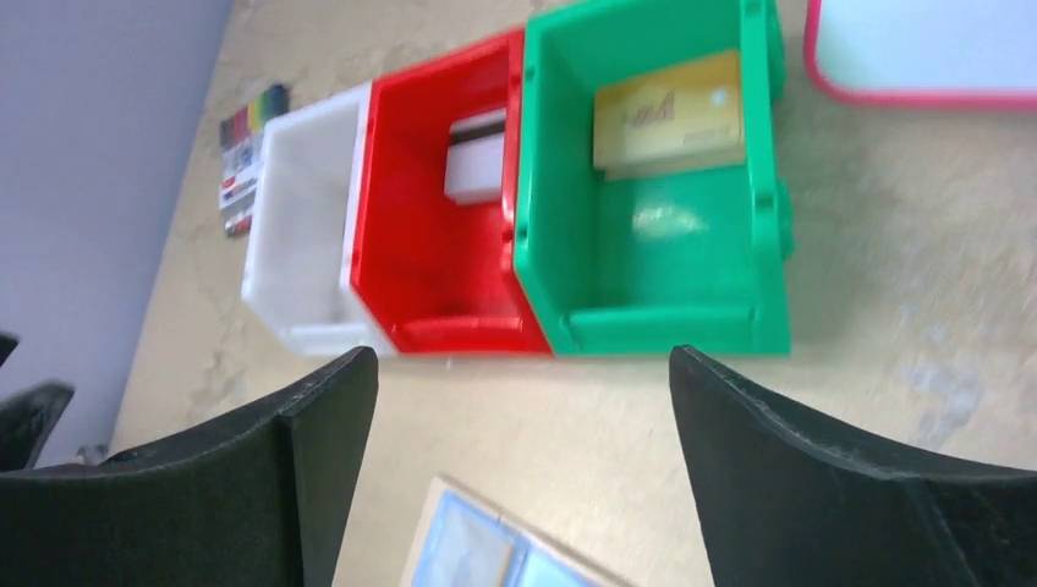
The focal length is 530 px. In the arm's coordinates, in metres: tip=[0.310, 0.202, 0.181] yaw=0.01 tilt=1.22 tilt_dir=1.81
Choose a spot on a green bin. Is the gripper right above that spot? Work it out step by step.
Green bin: at (660, 332)
Spot straight below the gripper: (688, 395)
Gap right in the image: about 0.000 m
Gap up in the image: about 0.028 m
Image right, in the arm's axes = (cos(yaw), sin(yaw)) = (cos(0.01), sin(0.01)) = (1.000, 0.010)
Image up, in the arm's axes = (-sin(yaw), cos(yaw)) = (-0.010, 1.000)
Move = gap right * image right + gap up * image up = 0.000 * (1.000, 0.010) + 0.028 * (-0.010, 1.000) = (0.000, 0.028) m
New position = tip + move = (0.310, 0.202) + (0.000, 0.028) = (0.310, 0.230) m
Length of the move = sqrt(0.000^2 + 0.028^2) = 0.028 m
Lined up (within 0.02 m)? 0.028 >= 0.02, so no
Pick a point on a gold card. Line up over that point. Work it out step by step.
Gold card: at (669, 116)
Spot straight below the gripper: (688, 395)
Gap right in the image: about 0.008 m (measured in the arm's xy plane; from this camera angle, the point appears left of the landing spot)
Gap up in the image: about 0.156 m
Image right, in the arm's axes = (cos(yaw), sin(yaw)) = (cos(0.01), sin(0.01)) = (1.000, 0.010)
Image up, in the arm's axes = (-sin(yaw), cos(yaw)) = (-0.010, 1.000)
Move = gap right * image right + gap up * image up = 0.008 * (1.000, 0.010) + 0.156 * (-0.010, 1.000) = (0.006, 0.156) m
New position = tip + move = (0.310, 0.202) + (0.006, 0.156) = (0.316, 0.358) m
Length of the move = sqrt(0.006^2 + 0.156^2) = 0.156 m
Lined up before the move (within 0.02 m)? 0.156 >= 0.02, so no
